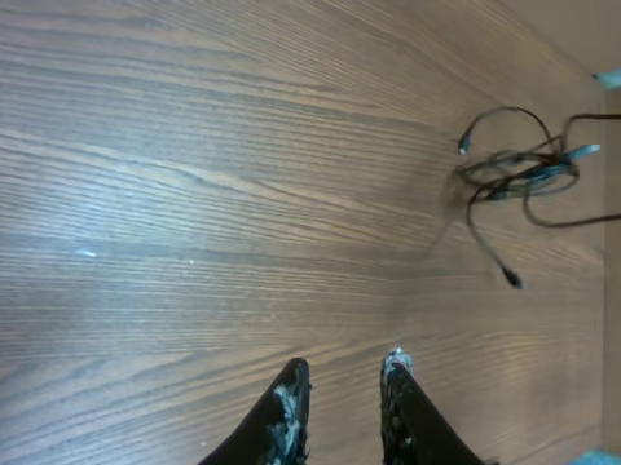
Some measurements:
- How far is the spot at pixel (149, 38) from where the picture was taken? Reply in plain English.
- About 36.8 centimetres from the camera.
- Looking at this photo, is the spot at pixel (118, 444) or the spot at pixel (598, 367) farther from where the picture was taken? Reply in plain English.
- The spot at pixel (598, 367), I'd say.
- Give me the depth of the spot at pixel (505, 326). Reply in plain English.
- Around 64.9 centimetres.
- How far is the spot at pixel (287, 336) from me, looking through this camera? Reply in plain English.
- 43.4 centimetres.
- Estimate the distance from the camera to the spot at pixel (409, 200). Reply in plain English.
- The depth is 53.5 centimetres.
